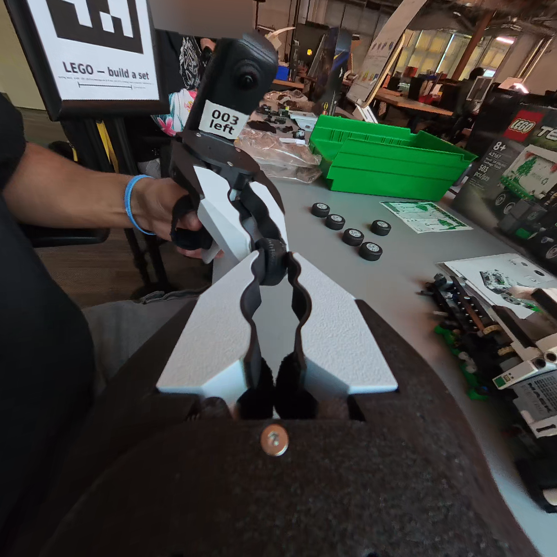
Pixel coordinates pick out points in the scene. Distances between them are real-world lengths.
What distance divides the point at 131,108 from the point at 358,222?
468 millimetres

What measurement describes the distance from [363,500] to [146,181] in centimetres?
30.4

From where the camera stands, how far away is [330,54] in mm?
1125

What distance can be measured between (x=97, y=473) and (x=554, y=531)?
259 millimetres

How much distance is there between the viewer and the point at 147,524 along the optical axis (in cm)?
3.9

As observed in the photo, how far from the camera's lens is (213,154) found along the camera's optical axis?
198 mm

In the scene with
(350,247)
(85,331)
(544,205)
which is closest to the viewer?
(85,331)

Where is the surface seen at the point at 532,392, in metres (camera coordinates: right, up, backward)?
(0.179, -0.081, -0.164)

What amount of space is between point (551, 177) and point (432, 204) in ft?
0.580

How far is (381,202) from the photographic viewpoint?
1.603 feet

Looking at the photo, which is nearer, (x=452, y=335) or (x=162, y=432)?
(x=162, y=432)

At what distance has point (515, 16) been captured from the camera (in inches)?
189.39

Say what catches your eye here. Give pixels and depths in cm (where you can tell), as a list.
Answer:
- green bin [388,162]: 45.5 cm
- booklet [512,280]

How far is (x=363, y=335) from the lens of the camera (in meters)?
0.079

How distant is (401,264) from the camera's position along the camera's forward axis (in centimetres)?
33.5

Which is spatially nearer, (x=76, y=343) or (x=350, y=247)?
(x=76, y=343)

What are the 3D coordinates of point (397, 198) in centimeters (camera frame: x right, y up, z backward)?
(26.4, 17.8, -51.8)

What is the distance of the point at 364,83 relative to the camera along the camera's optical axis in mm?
1009
